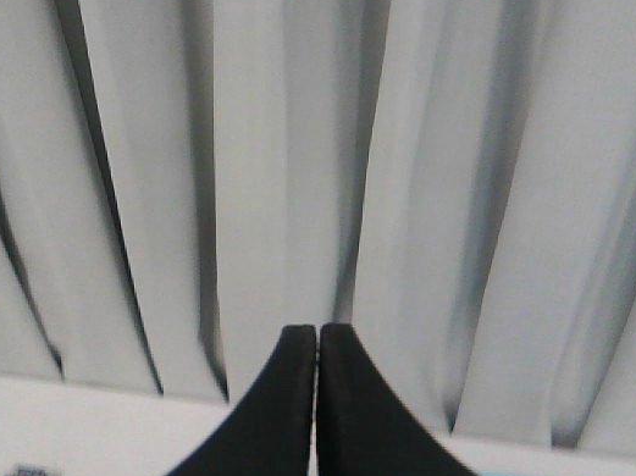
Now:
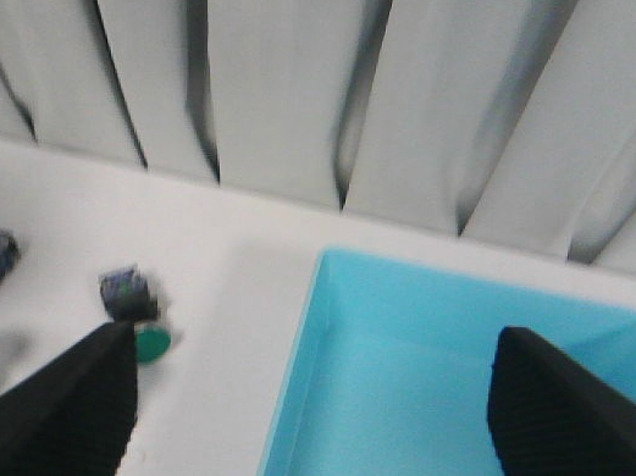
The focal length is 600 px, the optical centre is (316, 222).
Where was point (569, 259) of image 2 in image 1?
[554, 445]
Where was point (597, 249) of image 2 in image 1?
[577, 432]
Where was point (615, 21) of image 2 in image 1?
[530, 249]
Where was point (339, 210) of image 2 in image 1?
hidden
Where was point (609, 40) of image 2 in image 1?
[529, 263]
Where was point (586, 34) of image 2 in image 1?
[511, 259]
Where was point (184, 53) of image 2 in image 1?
[198, 295]
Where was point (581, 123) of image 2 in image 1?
[527, 326]
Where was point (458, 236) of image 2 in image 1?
[449, 432]
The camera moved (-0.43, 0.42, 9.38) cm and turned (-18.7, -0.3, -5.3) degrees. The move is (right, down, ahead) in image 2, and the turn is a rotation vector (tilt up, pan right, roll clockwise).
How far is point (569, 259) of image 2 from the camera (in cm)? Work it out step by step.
In image 1: (554, 445)
Lens distortion: small
Without the rotation = (554, 445) rotated by (18.7, 0.3, 5.3) degrees = (530, 260)
Disparity in x = 530 - 569 = -39 px
Pixels from centre = 530 - 316 = 214 px
Depth = (focal length × move right - pixels from centre × move ahead) / disparity = (600 × (-0.43) - 214 × 9.38) / (-39) = (-258 - 2007.32) / (-39) = -2265.32 / (-39) = 58.1 cm
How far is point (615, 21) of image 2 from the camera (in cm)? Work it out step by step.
In image 1: (530, 249)
Lens distortion: small
Without the rotation = (530, 249) rotated by (18.7, 0.3, 5.3) degrees = (547, 70)
Disparity in x = 547 - 615 = -68 px
Pixels from centre = 547 - 316 = 231 px
Depth = (focal length × move right - pixels from centre × move ahead) / disparity = (600 × (-0.43) - 231 × 9.38) / (-68) = (-258 - 2166.78) / (-68) = -2424.78 / (-68) = 35.7 cm
